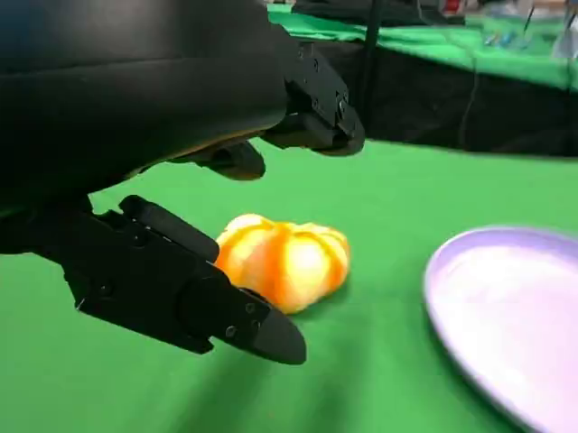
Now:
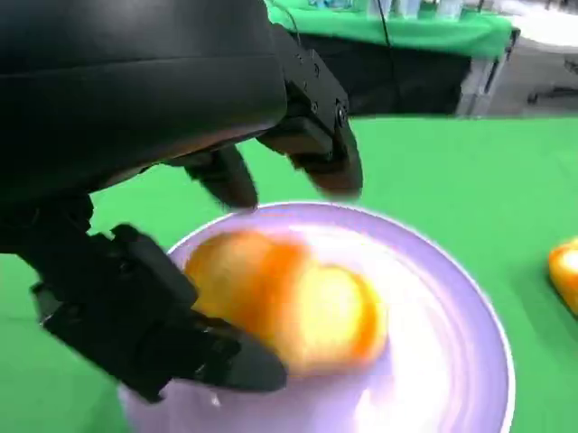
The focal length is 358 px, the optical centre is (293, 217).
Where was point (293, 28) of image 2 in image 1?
[473, 67]
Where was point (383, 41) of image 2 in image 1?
[564, 85]
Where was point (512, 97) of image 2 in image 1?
out of view
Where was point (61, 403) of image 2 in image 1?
[378, 341]
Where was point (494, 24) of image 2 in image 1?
out of view
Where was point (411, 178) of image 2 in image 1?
out of view
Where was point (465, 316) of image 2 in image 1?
out of view
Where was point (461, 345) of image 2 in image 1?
out of view
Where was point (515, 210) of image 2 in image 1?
out of view
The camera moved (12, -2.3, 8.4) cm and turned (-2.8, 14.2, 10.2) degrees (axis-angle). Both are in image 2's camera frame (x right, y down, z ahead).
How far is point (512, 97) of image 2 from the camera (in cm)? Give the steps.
In image 1: out of view, so can't triangulate
Estimated depth ≈ 273.5 cm
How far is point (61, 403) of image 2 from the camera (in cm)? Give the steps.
In image 1: (378, 341)
Lens distortion: small
Corrected for the turn = (378, 341) rotated by (2.8, -14.2, -10.2) degrees = (306, 310)
Shift in x = 306 − 61 = 245 px
Pixels from centre = 306 − 293 = 13 px
Depth = (focal length × move right − pixels from centre × move ahead) / shift = (358 × 12 − 13 × 8.4) / 245 = (4296 − 109.2) / 245 = 4186.8 / 245 = 17.1 cm
